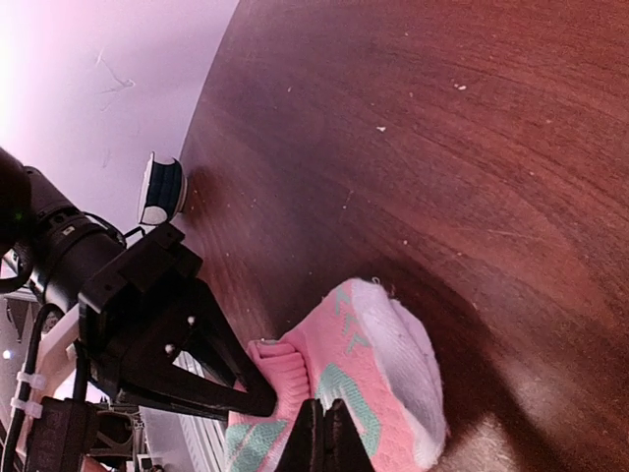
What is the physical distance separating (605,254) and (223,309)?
28.5 cm

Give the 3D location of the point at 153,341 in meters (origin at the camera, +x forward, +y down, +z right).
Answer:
(0.134, 0.049, -0.075)

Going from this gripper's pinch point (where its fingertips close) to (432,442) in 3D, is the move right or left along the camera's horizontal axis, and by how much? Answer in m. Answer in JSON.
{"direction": "right", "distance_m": 0.039}

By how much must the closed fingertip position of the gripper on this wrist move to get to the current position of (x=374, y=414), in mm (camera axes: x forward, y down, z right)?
(24, 16, 20)

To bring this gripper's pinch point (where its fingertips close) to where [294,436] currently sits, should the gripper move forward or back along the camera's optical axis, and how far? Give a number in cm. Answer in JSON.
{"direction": "back", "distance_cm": 2.3}

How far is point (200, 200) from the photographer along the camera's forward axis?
1.324 feet

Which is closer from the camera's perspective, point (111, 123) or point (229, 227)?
point (229, 227)

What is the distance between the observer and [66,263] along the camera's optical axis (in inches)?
5.19

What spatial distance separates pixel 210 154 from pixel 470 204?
353 mm

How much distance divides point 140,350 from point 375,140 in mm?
150

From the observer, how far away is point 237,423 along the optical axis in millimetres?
146

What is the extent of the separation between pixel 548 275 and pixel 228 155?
31.8 cm

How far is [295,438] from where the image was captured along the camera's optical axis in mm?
69

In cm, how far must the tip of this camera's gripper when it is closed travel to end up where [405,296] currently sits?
6.1

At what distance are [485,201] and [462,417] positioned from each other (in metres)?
0.080

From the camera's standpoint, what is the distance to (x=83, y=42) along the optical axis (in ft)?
1.412

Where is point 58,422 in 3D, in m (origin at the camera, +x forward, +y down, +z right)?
(0.087, 0.074, -0.102)

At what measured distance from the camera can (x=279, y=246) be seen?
22.4 cm

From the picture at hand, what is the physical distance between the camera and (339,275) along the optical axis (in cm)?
17.0

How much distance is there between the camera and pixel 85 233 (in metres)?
0.144

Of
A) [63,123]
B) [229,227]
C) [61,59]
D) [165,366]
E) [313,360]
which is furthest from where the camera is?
[63,123]

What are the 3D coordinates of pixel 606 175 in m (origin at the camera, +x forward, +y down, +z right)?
(0.074, -0.018, 0.088)

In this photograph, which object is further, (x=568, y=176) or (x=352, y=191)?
(x=352, y=191)

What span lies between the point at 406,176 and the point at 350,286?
2.16 inches

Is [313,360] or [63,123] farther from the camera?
[63,123]

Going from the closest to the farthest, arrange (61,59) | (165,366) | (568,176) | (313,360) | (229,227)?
(568,176)
(165,366)
(313,360)
(229,227)
(61,59)

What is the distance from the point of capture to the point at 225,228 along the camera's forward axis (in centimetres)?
31.3
